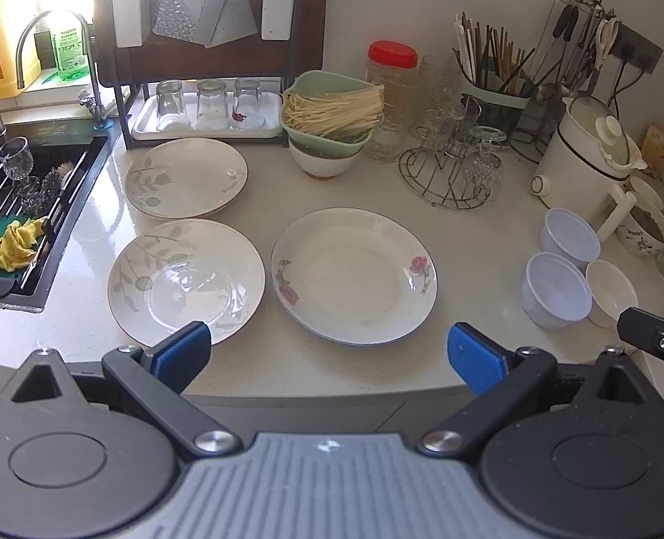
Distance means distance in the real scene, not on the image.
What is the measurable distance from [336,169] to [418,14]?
36.8 cm

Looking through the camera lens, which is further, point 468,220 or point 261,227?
point 468,220

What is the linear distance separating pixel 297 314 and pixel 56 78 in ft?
2.616

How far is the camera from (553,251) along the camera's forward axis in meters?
0.544

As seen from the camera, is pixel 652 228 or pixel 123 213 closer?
pixel 123 213

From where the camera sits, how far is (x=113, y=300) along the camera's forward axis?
0.382 m

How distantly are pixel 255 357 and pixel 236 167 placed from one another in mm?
291

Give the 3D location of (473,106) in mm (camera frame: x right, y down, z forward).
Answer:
(252, -285, 608)

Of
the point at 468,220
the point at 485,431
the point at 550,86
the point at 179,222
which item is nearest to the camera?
the point at 485,431

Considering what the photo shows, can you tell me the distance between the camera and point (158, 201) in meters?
0.515

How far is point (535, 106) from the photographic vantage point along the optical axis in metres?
0.732

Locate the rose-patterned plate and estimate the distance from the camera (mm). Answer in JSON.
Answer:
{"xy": [354, 276], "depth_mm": 485}

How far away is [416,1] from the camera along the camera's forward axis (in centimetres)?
57.9

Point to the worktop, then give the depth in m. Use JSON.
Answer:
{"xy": [476, 268], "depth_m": 0.531}

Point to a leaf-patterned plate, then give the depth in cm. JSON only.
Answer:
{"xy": [186, 282], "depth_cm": 44.5}

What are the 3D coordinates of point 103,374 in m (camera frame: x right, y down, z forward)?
(-0.058, 0.028, 0.084)

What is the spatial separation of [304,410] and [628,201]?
1.993 ft

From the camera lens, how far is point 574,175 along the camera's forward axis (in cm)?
57.2

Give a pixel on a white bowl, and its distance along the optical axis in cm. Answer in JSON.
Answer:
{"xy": [612, 291], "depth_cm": 52.5}

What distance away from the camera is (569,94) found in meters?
0.618

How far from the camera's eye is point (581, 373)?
8.8 cm
